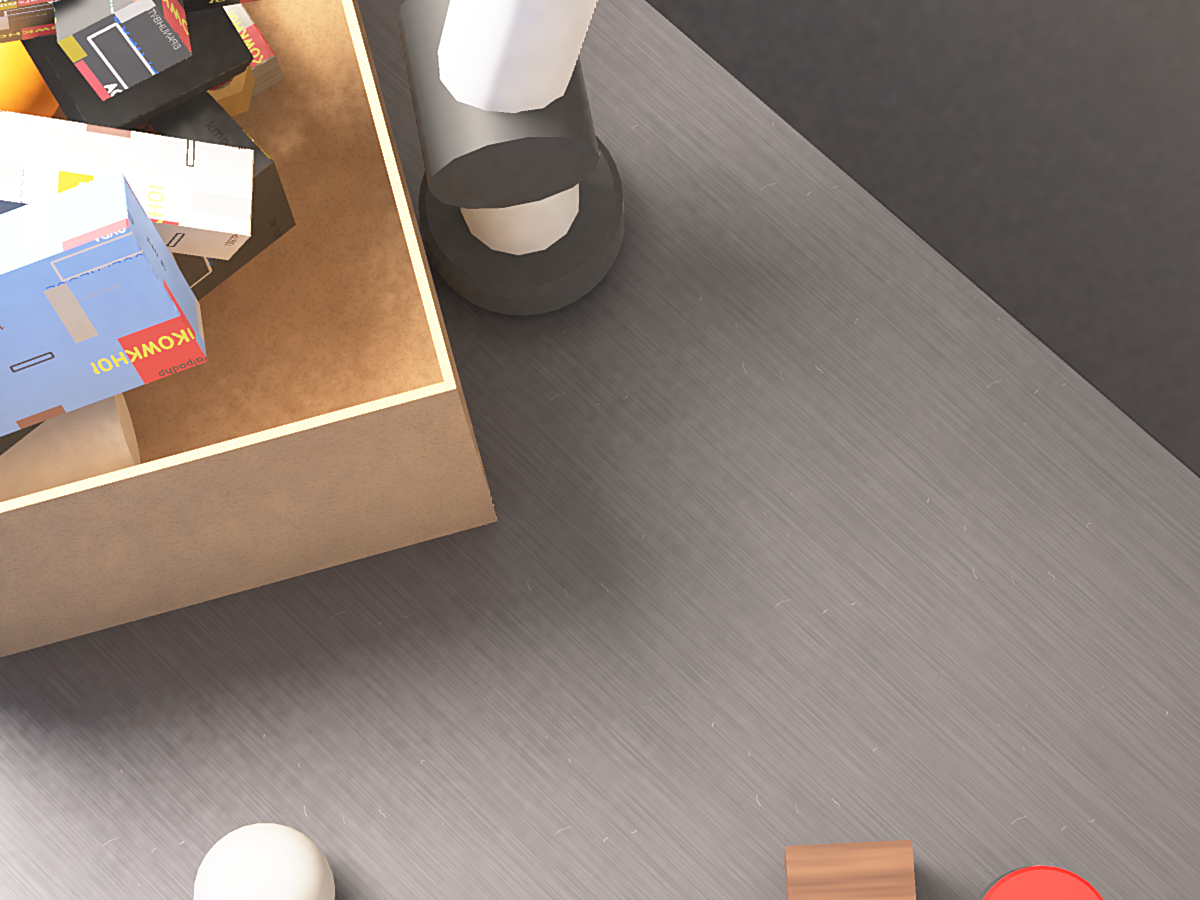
**Which lies at the greater depth: point [1085, 247] or point [548, 365]?
Options: point [1085, 247] | point [548, 365]**
point [1085, 247]

**What's the camera's distance to point [258, 131]?
Options: 0.67 m | 1.01 m | 1.54 m | 2.33 m**
1.54 m

**What's the distance to point [219, 767] from the camera position?
Options: 0.66 m | 0.30 m | 1.44 m | 0.14 m**
1.44 m

**Point [486, 311] is how far from the camera?
Options: 0.69 m | 1.51 m**
1.51 m

**Distance between point [486, 311] and point [387, 888] please
Options: 0.30 m | 0.47 m**
0.30 m

**how far between point [219, 767] and point [548, 365]
Options: 0.26 m | 0.12 m**
0.26 m

**I want to know how far point [387, 888] is from the camera.
Options: 2.42 m | 1.42 m**
1.42 m

